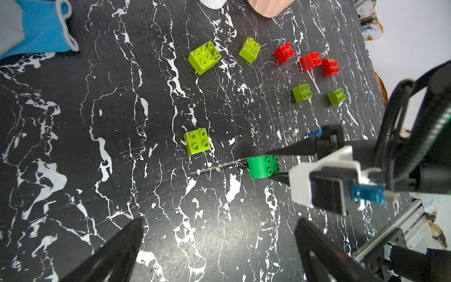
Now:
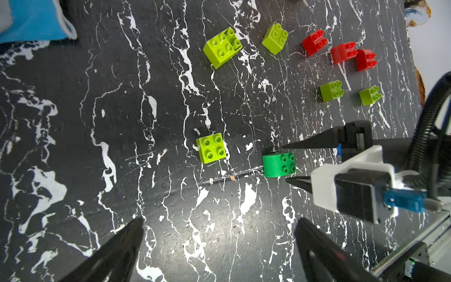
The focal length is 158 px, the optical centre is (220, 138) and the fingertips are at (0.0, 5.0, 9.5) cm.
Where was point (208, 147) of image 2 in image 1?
[194, 140]
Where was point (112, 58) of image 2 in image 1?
[109, 66]
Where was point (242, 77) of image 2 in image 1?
[223, 82]
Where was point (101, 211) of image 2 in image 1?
[98, 199]
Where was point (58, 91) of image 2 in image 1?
[61, 94]
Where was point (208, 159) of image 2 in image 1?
[194, 150]
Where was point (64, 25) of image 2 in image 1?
[69, 40]
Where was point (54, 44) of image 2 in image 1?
[59, 55]
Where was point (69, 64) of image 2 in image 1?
[71, 72]
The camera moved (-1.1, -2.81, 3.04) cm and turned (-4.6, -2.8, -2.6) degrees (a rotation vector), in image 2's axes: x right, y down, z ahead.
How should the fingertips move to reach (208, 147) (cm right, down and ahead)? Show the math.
Same point in image 1: (194, 140)
Lens distortion: small
Corrected for the turn = (194, 140) rotated by (4.6, 2.8, 2.6) degrees = (202, 126)
Disparity in y = 126 - 147 = -21 px
Pixels from centre = 126 - 138 = -12 px
Depth = (focal length * move down - pixels from centre * move ahead) / disparity = (158 * (-2.81) - (-12) * 3.04) / (-21) = (-443.98 - (-36.48)) / (-21) = -407.5 / (-21) = 19.4 cm
Right of the camera = (x - centre x) * depth / focal length = (208 - 220) * 19.4 / 158 = -1.5 cm
Down from the camera = (y - centre y) * depth / focal length = (147 - 138) * 19.4 / 158 = 1.1 cm
Offset = (right, down, depth) - fingertips = (-1.5, 1.1, 19.4) - (0.0, 5.0, 9.5) = (-1.5, -3.9, 9.9) cm
Between the fingers? no
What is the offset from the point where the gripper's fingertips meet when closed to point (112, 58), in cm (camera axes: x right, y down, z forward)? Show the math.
Same point in image 1: (109, 66)
Lens distortion: small, but non-square pixels can throw off triangulation
Estimated depth: about 18.6 cm
Right of the camera: about -12.7 cm
Down from the camera: about -8.8 cm
Offset = (right, down, depth) - fingertips = (-12.7, -8.8, 18.6) - (0.0, 5.0, 9.5) = (-12.7, -13.8, 9.1) cm
Between the fingers? no
